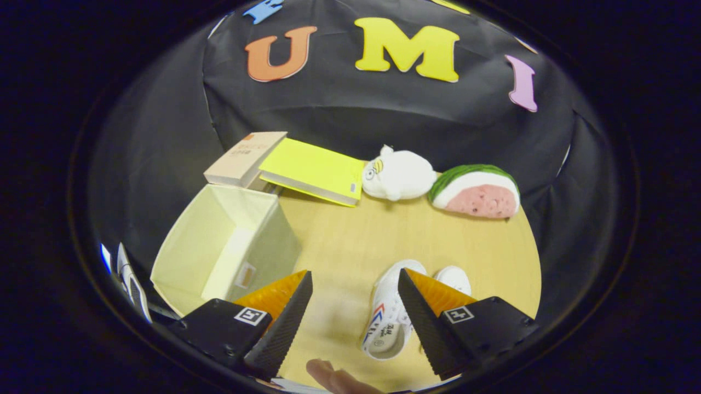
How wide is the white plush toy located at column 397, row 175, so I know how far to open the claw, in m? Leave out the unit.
0.180
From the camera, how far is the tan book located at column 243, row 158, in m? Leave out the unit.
0.414
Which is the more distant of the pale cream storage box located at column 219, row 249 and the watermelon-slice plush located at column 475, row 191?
watermelon-slice plush
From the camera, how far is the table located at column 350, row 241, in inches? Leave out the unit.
14.6
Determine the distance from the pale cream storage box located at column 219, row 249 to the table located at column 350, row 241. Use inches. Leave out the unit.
12.5
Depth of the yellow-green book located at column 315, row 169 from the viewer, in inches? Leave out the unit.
17.5
